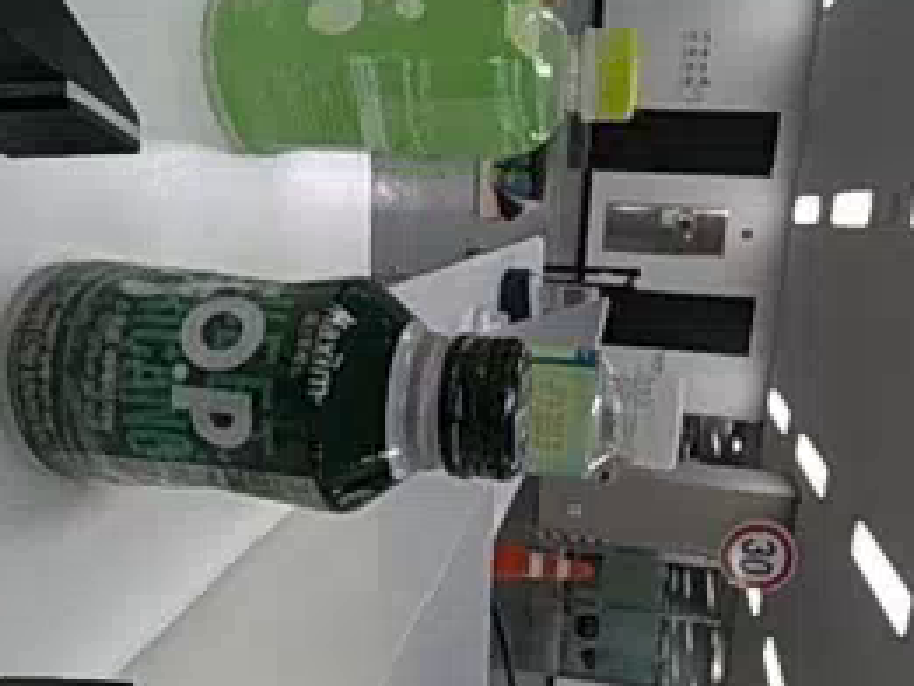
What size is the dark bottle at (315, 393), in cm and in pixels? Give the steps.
Actual size ≈ 13.5 cm
Edges: (0, 371), (527, 408)
Size in pixels = √((527 - 0)² + (408 - 371)²) = 528 px
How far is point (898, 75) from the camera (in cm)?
598.8
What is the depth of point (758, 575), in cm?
472.2
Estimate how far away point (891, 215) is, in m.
5.806
